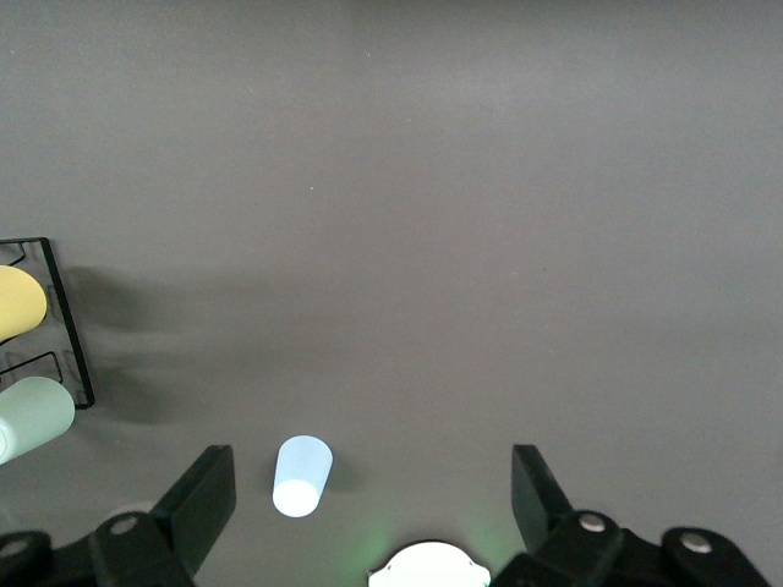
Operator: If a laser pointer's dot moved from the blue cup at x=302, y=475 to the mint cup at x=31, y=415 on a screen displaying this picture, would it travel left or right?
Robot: Left
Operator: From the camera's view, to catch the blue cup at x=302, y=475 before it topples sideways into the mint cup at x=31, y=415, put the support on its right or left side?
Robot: Left
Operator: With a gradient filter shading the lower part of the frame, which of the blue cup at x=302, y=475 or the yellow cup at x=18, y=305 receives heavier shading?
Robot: The blue cup
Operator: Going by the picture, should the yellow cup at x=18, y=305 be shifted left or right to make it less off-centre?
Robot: Right
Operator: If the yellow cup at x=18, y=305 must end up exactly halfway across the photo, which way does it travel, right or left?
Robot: Right
